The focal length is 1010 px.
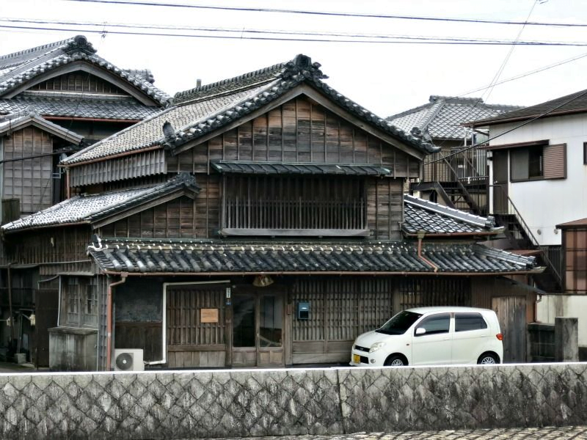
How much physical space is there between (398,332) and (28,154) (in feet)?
46.9

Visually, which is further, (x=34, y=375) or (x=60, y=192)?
(x=60, y=192)

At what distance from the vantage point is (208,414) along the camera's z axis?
15.5m

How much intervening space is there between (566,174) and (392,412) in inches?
1021

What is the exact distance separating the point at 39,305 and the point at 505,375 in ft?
49.2

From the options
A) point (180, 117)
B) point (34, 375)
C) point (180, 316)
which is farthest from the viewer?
point (180, 117)

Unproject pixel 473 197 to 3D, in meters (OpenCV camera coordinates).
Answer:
(8.25, -1.03, 46.06)

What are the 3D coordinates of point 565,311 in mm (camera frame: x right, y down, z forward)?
(10210, 3431, 37750)

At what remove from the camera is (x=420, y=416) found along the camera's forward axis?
16547 millimetres

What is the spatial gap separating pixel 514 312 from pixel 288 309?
7062 mm

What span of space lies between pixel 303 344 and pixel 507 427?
428 inches

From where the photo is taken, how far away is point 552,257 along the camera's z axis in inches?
1543

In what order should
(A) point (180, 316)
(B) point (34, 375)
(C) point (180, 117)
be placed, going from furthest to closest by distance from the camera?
(C) point (180, 117) > (A) point (180, 316) > (B) point (34, 375)

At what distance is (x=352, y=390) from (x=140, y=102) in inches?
977

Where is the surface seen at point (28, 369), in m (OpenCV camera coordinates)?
(-7.28, 4.10, 27.59)

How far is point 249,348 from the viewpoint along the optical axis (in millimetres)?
26766

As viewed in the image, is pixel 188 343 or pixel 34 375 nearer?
pixel 34 375

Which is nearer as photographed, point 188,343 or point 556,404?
point 556,404

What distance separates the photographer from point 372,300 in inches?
1105

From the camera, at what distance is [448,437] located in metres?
16.2

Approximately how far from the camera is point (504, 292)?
29.6m

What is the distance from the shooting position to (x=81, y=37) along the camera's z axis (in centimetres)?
3772

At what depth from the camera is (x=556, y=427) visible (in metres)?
17.2
